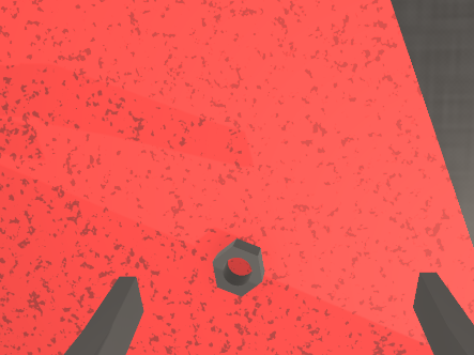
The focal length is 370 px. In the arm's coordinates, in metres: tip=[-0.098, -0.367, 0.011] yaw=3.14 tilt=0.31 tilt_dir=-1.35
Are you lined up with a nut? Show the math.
Nut: at (234, 279)
Spot straight below the gripper: (288, 224)
Gap right in the image ≈ -0.031 m
Gap up in the image ≈ -0.031 m
Image right, in the arm's axes = (cos(yaw), sin(yaw)) = (cos(3.14), sin(3.14)) = (-1.000, 0.002)
Image up, in the arm's axes = (-sin(yaw), cos(yaw)) = (-0.002, -1.000)
Move = gap right × image right + gap up × image up = -0.031 × (-1.000, 0.002) + (-0.031) × (-0.002, -1.000) = (0.031, 0.031) m
Goal = tip + move = (-0.098, -0.367) + (0.031, 0.031) = (-0.067, -0.336) m
Length of the move = √(0.031² + 0.031²) = 0.044 m
Lined up (within 0.02 m)? 0.044 ≥ 0.02, so no
